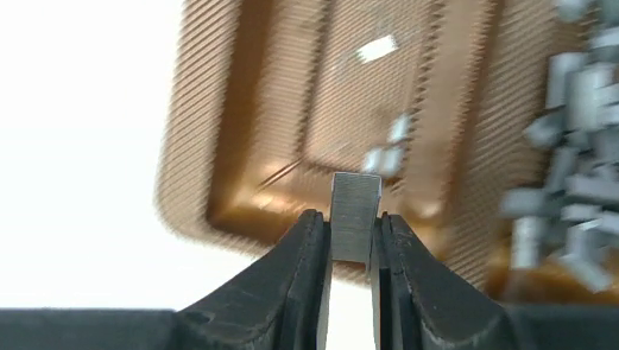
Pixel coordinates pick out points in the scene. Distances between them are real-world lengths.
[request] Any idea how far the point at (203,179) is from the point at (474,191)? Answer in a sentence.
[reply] I'd say 11.1 cm.
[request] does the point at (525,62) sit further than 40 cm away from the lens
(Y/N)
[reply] N
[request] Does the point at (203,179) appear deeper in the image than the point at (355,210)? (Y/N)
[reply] Y
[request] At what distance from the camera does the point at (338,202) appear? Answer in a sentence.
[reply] It's roughly 14.7 cm from the lens.
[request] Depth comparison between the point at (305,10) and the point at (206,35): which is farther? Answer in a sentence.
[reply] That would be the point at (305,10).
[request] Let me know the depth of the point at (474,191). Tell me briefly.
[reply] Maybe 21.3 cm.
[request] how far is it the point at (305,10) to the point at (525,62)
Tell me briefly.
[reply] Best guess: 9.8 cm.
